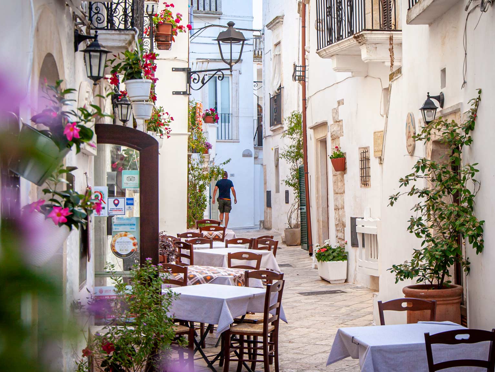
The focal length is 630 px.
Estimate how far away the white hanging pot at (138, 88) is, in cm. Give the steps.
Opposite edges: (124, 83), (152, 83)
Real size ≈ 27.9 cm
Size in pixels = 152 − 124 = 28 px
Depth = focal length × real size / size in pixels = 630 × 27.9 / 28 = 627.8 cm
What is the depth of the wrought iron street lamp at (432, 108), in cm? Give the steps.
Opposite edges: (441, 92), (426, 124)
Real size ≈ 37.1 cm
Size in pixels = √((441 − 426)² + (124 − 92)²) = 35 px
Depth = focal length × real size / size in pixels = 630 × 37.1 / 35 = 667.8 cm
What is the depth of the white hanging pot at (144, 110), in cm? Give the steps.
Opposite edges: (131, 104), (154, 104)
Real size ≈ 28.0 cm
Size in pixels = 154 − 131 = 23 px
Depth = focal length × real size / size in pixels = 630 × 28.0 / 23 = 767.0 cm
